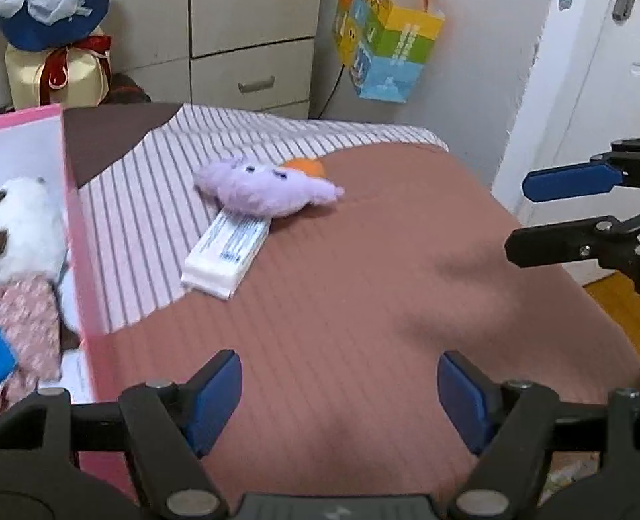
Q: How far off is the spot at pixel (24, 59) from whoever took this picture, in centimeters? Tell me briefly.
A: The depth of the spot at pixel (24, 59) is 68.5 cm.
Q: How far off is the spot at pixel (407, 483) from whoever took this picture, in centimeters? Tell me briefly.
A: The depth of the spot at pixel (407, 483) is 27.5 cm.
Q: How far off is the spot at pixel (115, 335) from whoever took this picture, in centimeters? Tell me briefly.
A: The depth of the spot at pixel (115, 335) is 33.0 cm.
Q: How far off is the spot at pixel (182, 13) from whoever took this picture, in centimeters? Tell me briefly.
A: The depth of the spot at pixel (182, 13) is 97.7 cm.
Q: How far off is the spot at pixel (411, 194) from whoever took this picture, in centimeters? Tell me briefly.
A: The depth of the spot at pixel (411, 194) is 49.3 cm.
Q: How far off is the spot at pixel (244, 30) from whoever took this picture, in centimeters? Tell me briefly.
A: The depth of the spot at pixel (244, 30) is 109.4 cm.
